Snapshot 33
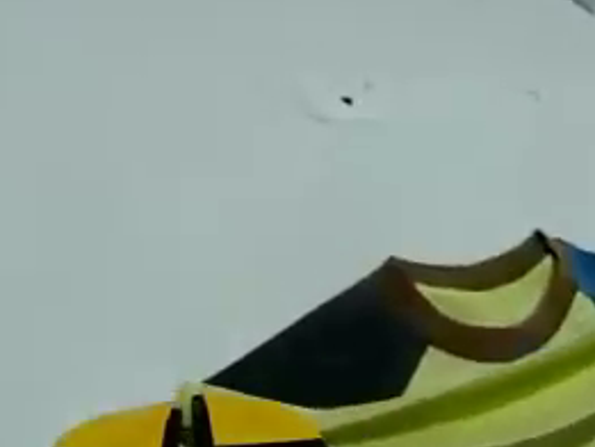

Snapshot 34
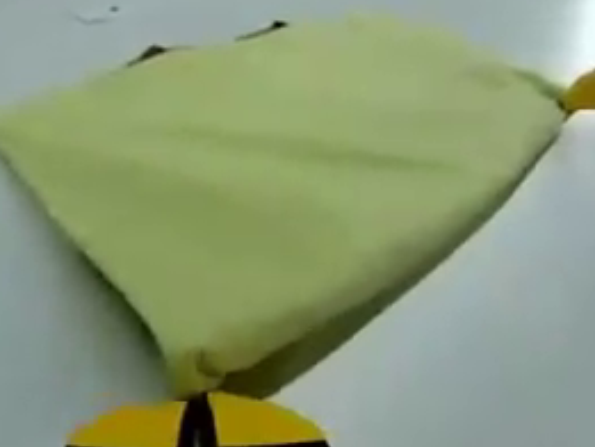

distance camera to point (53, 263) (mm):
162
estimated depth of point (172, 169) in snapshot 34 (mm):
186
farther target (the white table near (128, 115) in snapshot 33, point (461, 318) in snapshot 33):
white table near (128, 115) in snapshot 33
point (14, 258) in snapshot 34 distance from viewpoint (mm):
160
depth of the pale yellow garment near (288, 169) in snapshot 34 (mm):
200
